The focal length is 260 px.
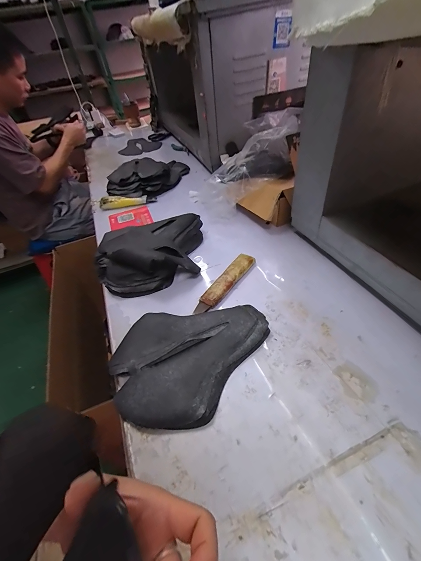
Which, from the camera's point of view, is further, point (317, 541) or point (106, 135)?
point (106, 135)

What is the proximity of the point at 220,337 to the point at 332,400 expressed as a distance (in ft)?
0.595

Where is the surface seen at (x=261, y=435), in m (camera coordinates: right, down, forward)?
(0.067, 0.201, 0.334)

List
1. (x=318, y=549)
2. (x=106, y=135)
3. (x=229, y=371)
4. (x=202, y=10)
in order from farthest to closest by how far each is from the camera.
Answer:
(x=106, y=135) → (x=202, y=10) → (x=229, y=371) → (x=318, y=549)

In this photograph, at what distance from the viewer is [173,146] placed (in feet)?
3.896

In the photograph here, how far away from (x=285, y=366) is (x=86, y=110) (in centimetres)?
179.1

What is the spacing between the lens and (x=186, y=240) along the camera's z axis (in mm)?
613

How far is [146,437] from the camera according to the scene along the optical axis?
0.346 meters

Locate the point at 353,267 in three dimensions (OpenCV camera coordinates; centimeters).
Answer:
(26.6, -2.4, 47.8)

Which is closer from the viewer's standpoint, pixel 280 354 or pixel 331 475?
pixel 331 475

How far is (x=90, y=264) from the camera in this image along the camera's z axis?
4.037ft

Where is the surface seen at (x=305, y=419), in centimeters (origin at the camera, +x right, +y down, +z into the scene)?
(12.6, 18.5, 34.1)

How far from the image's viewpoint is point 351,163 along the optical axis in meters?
0.467

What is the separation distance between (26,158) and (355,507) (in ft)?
4.475

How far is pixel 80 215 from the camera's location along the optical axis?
1307mm

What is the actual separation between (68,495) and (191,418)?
0.201 metres

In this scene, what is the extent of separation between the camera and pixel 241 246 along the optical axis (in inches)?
26.05

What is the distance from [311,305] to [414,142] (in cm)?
37.9

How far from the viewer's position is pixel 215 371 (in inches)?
15.02

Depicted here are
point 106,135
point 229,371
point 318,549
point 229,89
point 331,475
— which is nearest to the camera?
point 318,549

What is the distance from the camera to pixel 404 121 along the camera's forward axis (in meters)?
0.458

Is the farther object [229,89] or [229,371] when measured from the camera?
[229,89]

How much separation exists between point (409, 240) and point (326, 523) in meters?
0.411
